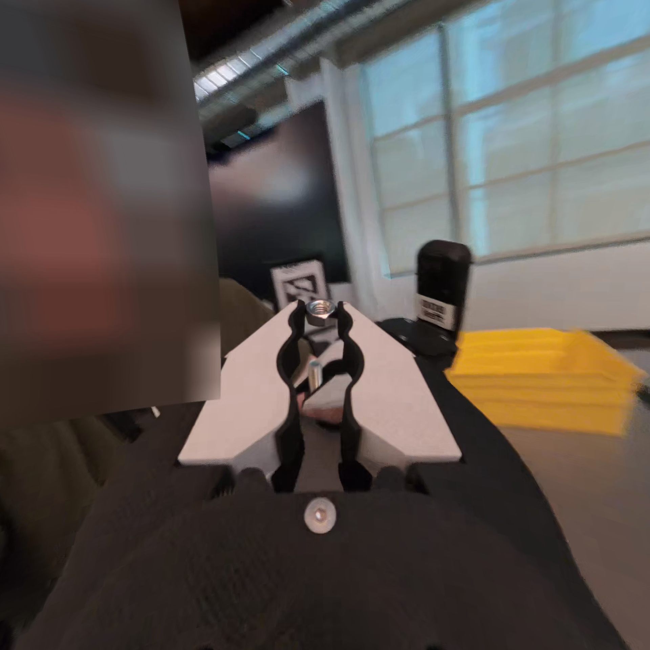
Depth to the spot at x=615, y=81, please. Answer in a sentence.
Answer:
Seen from the camera, the spot at x=615, y=81 lies at a depth of 1.99m.
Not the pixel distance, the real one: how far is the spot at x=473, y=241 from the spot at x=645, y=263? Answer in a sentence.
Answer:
The distance of the spot at x=473, y=241 from the spot at x=645, y=263 is about 1.23m.
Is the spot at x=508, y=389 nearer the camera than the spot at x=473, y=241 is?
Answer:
Yes
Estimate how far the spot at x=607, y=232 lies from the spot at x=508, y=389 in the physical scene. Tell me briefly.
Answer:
Straight-line distance, the spot at x=508, y=389 to the spot at x=607, y=232: 2.83m.
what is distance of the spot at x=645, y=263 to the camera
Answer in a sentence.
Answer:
In this image, the depth of the spot at x=645, y=263 is roughly 2.13m.
